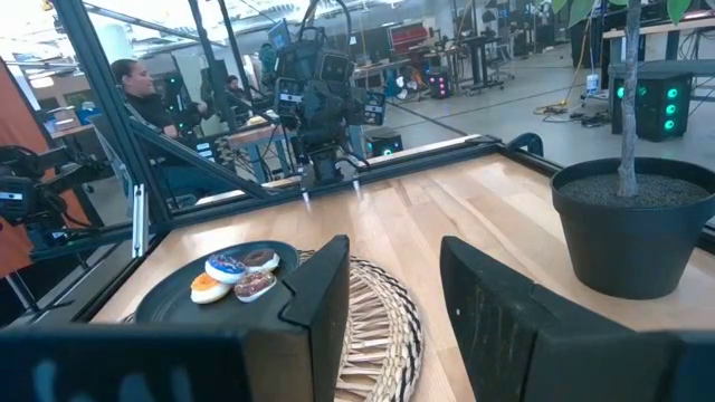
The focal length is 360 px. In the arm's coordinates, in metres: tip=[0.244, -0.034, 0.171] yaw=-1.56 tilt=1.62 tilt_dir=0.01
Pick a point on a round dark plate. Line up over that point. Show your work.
Round dark plate: pixel (168, 306)
Where the gripper would land: below the image
Offset right in the image ~ -0.279 m
Offset up in the image ~ 0.279 m
Image right, in the arm's axes = (cos(yaw), sin(yaw)) = (cos(-1.56), sin(-1.56)) = (0.011, -1.000)
Image up, in the arm's axes = (-sin(yaw), cos(yaw)) = (1.000, 0.011)
Move = offset right * image right + offset up * image up = -0.279 * (0.011, -1.000) + 0.279 * (1.000, 0.011) = (0.276, 0.282) m
New position = tip + move = (0.244, -0.034) + (0.276, 0.282) = (0.520, 0.248) m
Distance to move = sqrt(0.276**2 + 0.282**2) = 0.395 m
Lined up to begin with (within 0.02 m)? 0.395 >= 0.02, so no
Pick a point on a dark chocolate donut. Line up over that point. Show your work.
Dark chocolate donut: pixel (257, 257)
Where the gripper would land: below the image
Offset right in the image ~ -0.176 m
Offset up in the image ~ 0.339 m
Image right, in the arm's axes = (cos(yaw), sin(yaw)) = (cos(-1.56), sin(-1.56)) = (0.011, -1.000)
Image up, in the arm's axes = (-sin(yaw), cos(yaw)) = (1.000, 0.011)
Move = offset right * image right + offset up * image up = -0.176 * (0.011, -1.000) + 0.339 * (1.000, 0.011) = (0.337, 0.180) m
New position = tip + move = (0.244, -0.034) + (0.337, 0.180) = (0.581, 0.146) m
Distance to move = sqrt(0.337**2 + 0.180**2) = 0.382 m
Lined up to begin with (within 0.02 m)? 0.382 >= 0.02, so no
